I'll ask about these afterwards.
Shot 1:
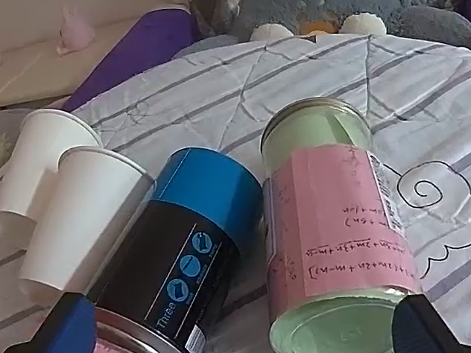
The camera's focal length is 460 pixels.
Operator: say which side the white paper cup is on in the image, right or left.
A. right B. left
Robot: B. left
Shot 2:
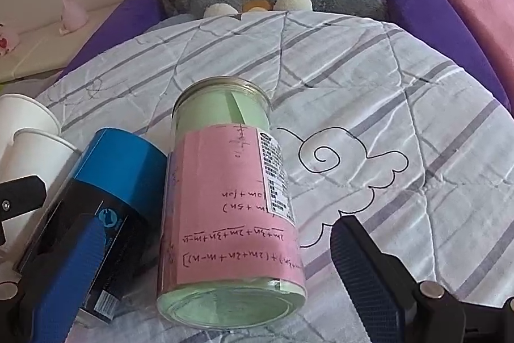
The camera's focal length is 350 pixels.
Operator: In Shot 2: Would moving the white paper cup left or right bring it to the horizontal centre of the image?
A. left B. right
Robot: B. right
